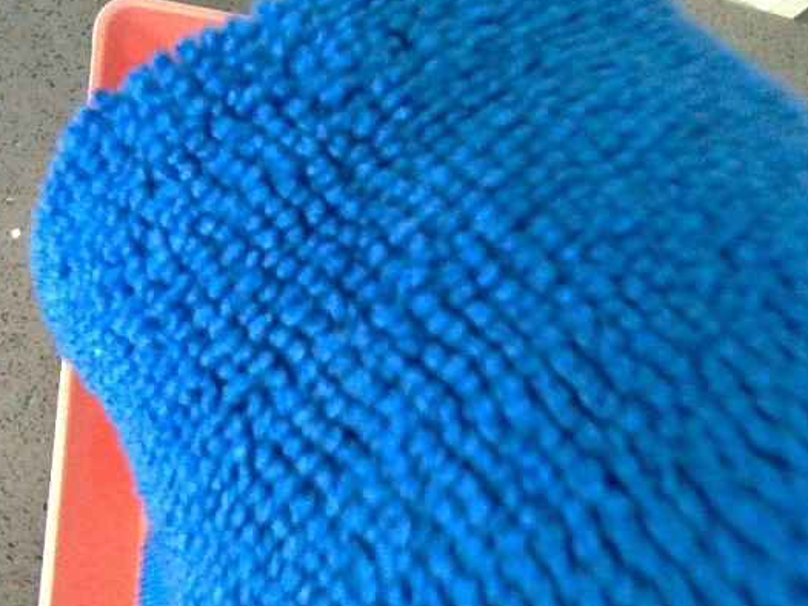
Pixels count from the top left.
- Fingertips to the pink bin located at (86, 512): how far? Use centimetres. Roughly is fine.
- 18 cm
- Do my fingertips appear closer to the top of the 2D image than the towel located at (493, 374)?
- no
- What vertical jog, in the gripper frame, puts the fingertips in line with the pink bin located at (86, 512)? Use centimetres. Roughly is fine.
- down: 9 cm
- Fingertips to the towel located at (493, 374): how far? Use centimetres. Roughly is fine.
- 4 cm
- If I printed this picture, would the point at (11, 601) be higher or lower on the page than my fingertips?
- lower
